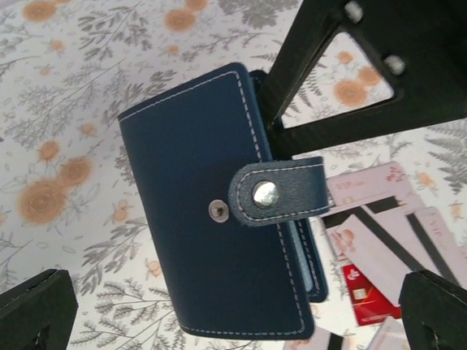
Which image direction, left or right, takes a centred tool toward the red card @ 373,307? Answer: right
In the picture, is moving to the red card @ 373,307 from the centre a move towards or away from the right edge? Answer: towards
